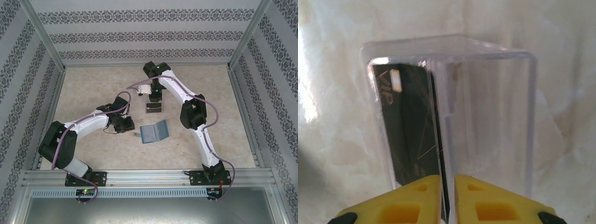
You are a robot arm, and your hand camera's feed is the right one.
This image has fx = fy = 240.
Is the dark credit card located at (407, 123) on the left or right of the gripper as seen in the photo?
Confirmed: left.
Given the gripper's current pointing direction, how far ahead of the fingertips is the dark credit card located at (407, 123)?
Around 3.7 cm to go.
